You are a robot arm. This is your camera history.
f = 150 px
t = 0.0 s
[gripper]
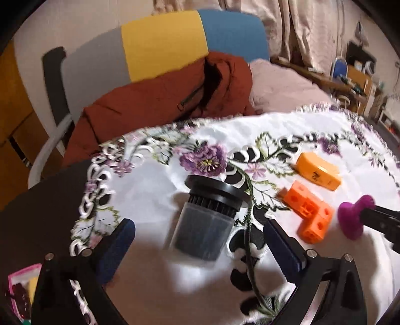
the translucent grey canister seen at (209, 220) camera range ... 10.3 centimeters
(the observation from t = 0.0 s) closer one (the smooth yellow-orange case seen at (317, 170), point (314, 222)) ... Point (314, 222)
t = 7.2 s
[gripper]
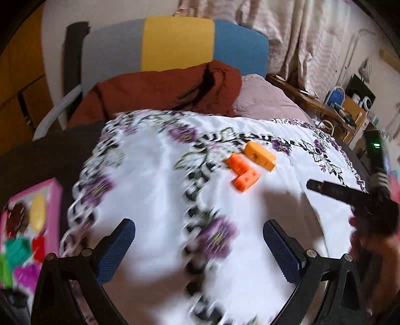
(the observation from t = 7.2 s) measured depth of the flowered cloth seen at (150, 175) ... 23.5 centimeters
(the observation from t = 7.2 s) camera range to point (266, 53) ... 67.1 centimeters
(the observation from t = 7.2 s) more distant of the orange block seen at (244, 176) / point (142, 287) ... The orange block seen at (244, 176)
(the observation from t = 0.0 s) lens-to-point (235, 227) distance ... 13.8 centimeters
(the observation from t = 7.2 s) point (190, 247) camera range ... 17.1 centimeters
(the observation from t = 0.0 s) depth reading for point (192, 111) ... 44.8 centimeters
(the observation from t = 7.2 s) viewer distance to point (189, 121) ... 34.8 centimeters
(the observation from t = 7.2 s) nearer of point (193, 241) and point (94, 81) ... Point (193, 241)
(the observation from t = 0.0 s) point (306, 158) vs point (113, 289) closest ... Point (113, 289)
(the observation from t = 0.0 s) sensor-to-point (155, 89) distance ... 46.4 centimeters
